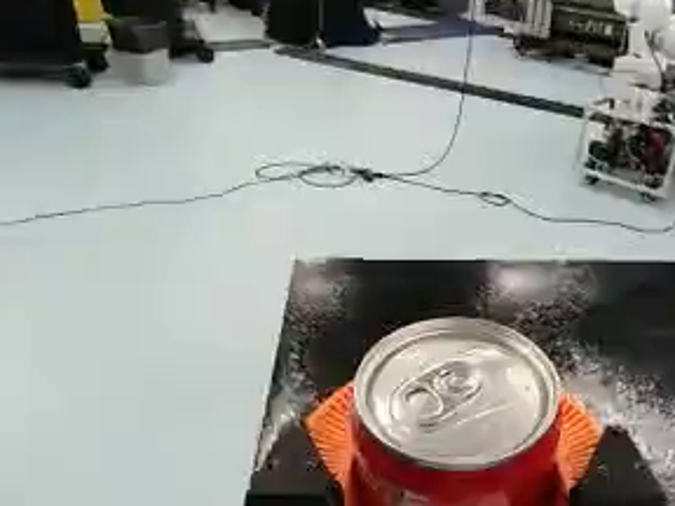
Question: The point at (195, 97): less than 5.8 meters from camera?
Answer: yep

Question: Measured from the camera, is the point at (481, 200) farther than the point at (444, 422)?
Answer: yep

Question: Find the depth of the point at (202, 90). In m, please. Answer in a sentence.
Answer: The range from the camera to the point at (202, 90) is 4.10 meters.

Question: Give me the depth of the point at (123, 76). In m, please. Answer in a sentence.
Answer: Measured from the camera, the point at (123, 76) is 4.20 meters away.

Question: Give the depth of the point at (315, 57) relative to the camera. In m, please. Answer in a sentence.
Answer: The point at (315, 57) lies at roughly 5.19 meters from the camera.

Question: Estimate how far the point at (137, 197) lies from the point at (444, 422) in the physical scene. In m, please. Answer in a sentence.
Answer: The 3D distance between the point at (444, 422) and the point at (137, 197) comes to 2.59 meters.

